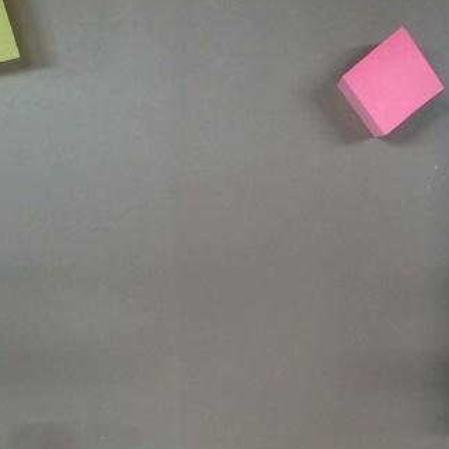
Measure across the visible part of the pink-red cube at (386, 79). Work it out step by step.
True size ≈ 5.8 cm
Edges: (367, 55), (413, 112)
Apparent size = √((413 - 367)² + (112 - 55)²) = 73 px
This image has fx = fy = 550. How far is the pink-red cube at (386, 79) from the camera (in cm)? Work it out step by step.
Depth = focal length × true size / apparent size = 550 × 5.8 / 73 = 43.7 cm
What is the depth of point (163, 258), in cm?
53.4
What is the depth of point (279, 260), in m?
0.533
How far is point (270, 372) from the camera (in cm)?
56.3
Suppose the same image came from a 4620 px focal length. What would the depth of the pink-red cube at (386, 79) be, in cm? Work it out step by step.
Depth = focal length × true size / apparent size = 4620 × 5.8 / 73 = 367.1 cm
